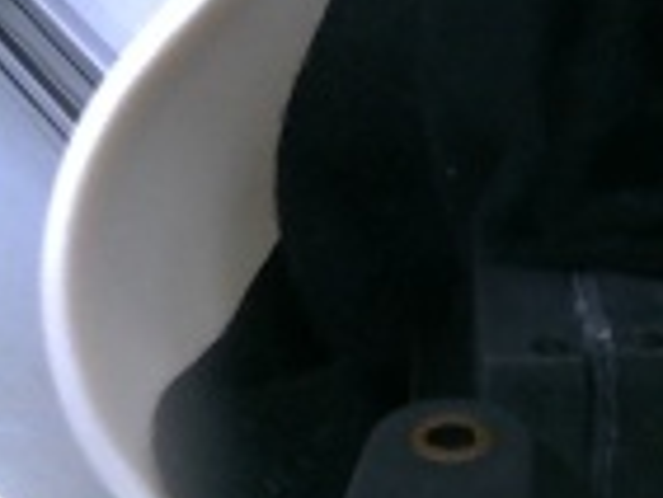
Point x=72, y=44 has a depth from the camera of 7.4 inches.
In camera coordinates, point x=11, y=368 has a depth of 7.4 inches.
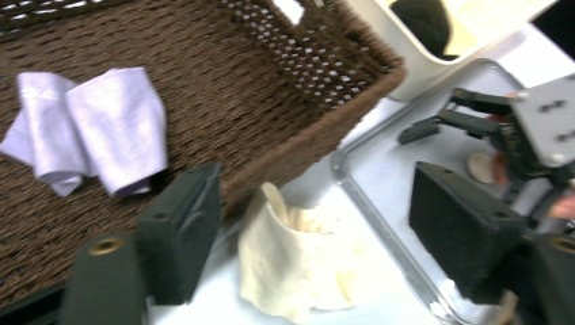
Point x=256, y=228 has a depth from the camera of 8.2 inches.
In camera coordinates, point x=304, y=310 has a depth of 9.1 inches.
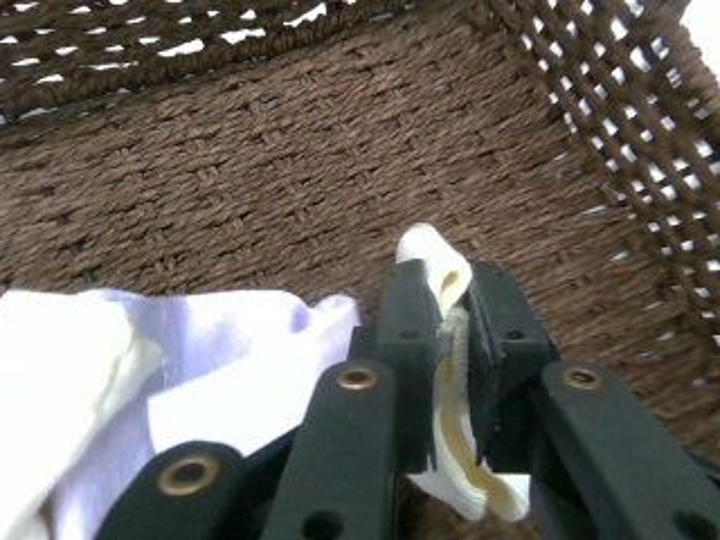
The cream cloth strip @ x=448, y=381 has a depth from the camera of 3.8 inches.
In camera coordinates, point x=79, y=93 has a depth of 7.2 inches.
